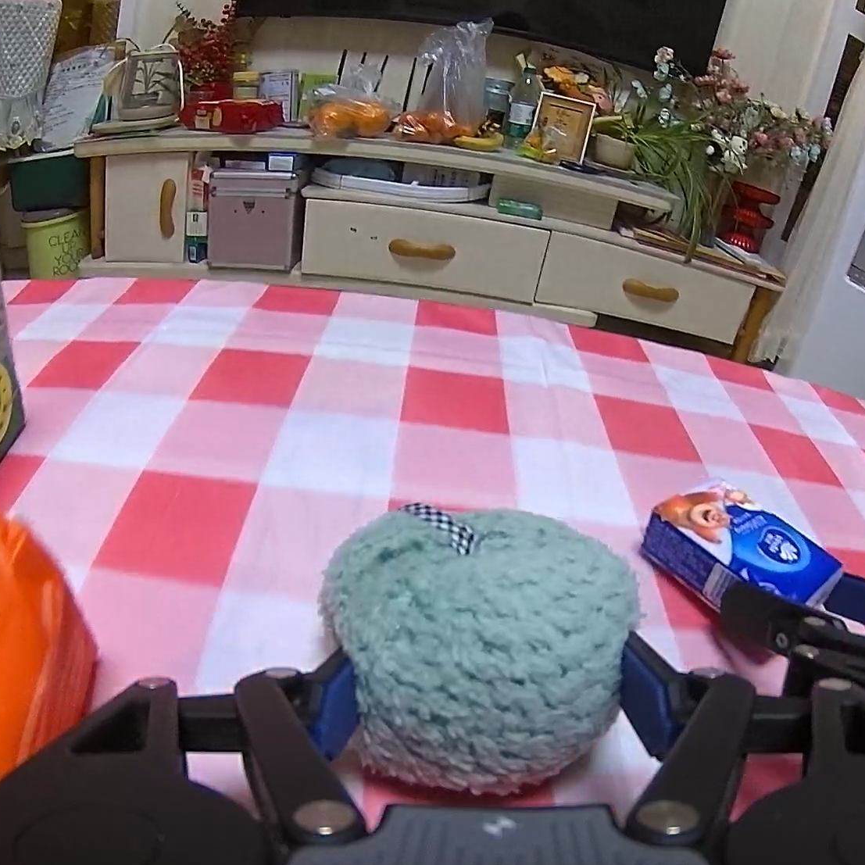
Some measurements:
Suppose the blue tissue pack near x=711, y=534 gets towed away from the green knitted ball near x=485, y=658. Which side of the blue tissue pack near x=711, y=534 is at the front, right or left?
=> right
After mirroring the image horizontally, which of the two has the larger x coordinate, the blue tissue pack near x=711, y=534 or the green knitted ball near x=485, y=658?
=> the green knitted ball
